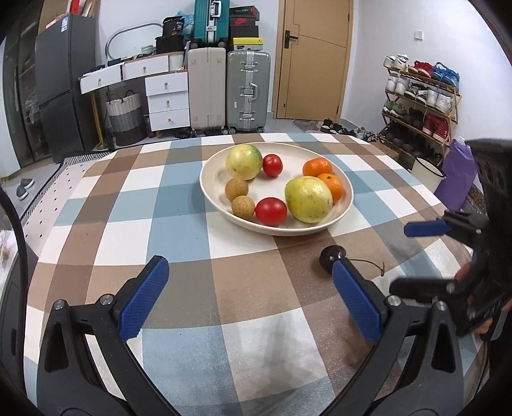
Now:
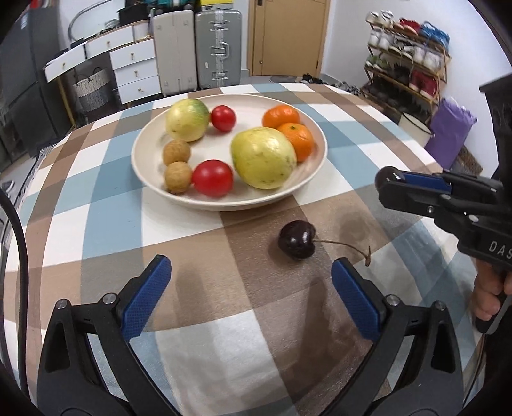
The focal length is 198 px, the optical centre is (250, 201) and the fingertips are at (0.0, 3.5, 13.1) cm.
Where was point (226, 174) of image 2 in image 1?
[282, 209]
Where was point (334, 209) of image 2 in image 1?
[357, 240]
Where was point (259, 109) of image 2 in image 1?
[298, 158]
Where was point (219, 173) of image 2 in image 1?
[277, 208]
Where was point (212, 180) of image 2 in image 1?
[272, 213]
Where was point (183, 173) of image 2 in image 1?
[249, 205]
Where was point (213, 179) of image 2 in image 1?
[272, 212]
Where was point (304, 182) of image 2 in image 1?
[337, 219]
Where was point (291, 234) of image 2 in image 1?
[329, 254]
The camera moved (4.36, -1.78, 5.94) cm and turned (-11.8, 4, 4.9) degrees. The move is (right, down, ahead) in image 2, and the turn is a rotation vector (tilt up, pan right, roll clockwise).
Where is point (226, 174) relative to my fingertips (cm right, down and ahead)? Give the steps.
Match in image 1: (282, 209)
Lens distortion: small
Corrected for the turn = (282, 209) rotated by (11.8, -4, -4.9) degrees = (267, 166)
Shift in x = 267 - 226 = 41 px
Pixels from centre = 267 - 250 = 17 px
Depth = (focal length · move right - pixels from centre · move ahead) / shift = (198 · 4.36 - 17 · 5.94) / 41 = (863.28 - 100.98) / 41 = 762.3 / 41 = 18.6 cm
Right of the camera ≈ -2.4 cm
Down from the camera ≈ -2.6 cm
Offset = (right, down, depth) - fingertips = (-2.4, -2.6, 18.6) - (0.0, 3.5, 13.1) = (-2.4, -6.1, 5.5) cm
Is that point where the fingertips would close? no
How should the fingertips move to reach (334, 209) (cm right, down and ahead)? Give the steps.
Match in image 1: (357, 240)
Lens distortion: too large to triangulate
Estimated depth ≈ 20.0 cm
Right of the camera ≈ 9.0 cm
Down from the camera ≈ 0.8 cm
Offset = (right, down, depth) - fingertips = (9.0, 0.8, 20.0) - (0.0, 3.5, 13.1) = (9.0, -2.7, 6.9) cm
Is that point where the fingertips would close? no
